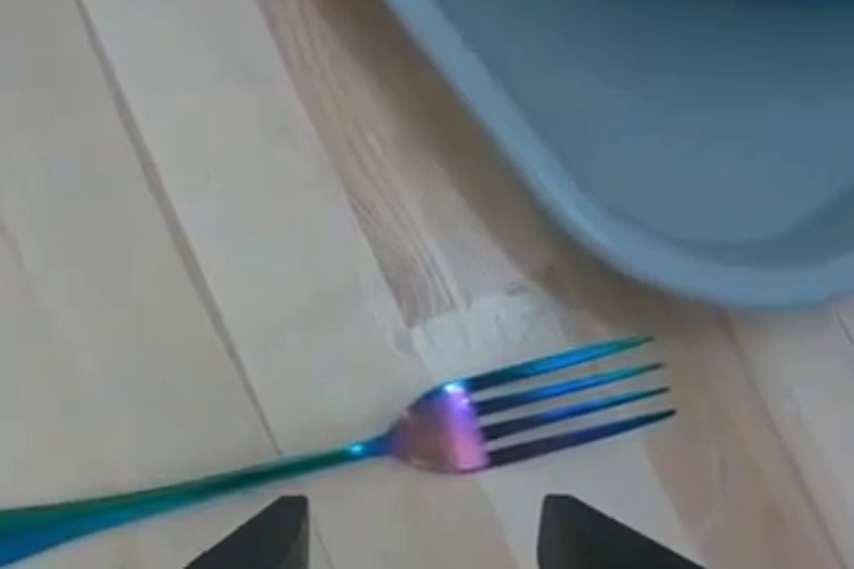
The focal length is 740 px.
Seen from the wrist camera, the blue-green fork near 284,474 is offset from the fingertips by 2.8 centimetres to the left.
From the viewpoint of this photo, the blue-green fork near 284,474 is 19.0 centimetres away.
